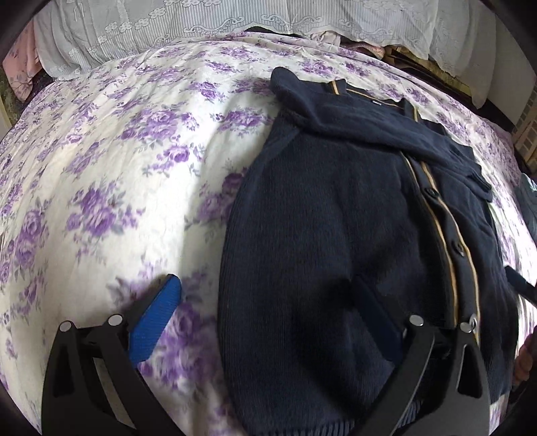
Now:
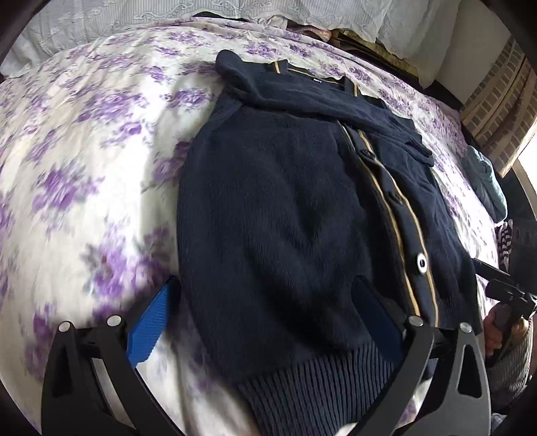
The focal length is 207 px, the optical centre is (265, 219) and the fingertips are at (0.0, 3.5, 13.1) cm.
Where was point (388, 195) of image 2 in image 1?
[451, 246]
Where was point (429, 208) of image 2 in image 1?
[488, 258]
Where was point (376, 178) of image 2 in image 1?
[439, 224]
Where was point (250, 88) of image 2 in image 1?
[308, 112]
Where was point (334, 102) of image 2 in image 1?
[397, 130]
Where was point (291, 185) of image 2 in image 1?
[349, 237]
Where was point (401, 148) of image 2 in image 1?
[462, 183]
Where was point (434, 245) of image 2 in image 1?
[487, 301]
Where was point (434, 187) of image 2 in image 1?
[492, 229]
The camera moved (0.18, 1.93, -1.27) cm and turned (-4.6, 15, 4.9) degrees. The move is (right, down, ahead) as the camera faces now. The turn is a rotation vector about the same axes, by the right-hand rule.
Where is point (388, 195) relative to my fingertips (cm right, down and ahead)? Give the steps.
Same point in image 1: (451, 246)
Lens distortion: too large to triangulate
Depth ≈ 14.6 cm
Right of the camera ≈ 10.0 cm
Down from the camera ≈ -2.0 cm
From the fingertips = (right, down, depth) − fingertips = (10.0, -2.0, 14.6) − (0.0, 3.5, 13.1) = (10.0, -5.5, 1.5) cm
Between the fingers? no
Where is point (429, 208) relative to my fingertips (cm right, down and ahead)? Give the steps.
Same point in image 1: (488, 258)
Lens distortion: too large to triangulate
Depth ≈ 15.0 cm
Right of the camera ≈ 15.5 cm
Down from the camera ≈ -1.1 cm
From the fingertips = (right, down, depth) − fingertips = (15.5, -1.1, 15.0) − (0.0, 3.5, 13.1) = (15.5, -4.6, 1.9) cm
Between the fingers? no
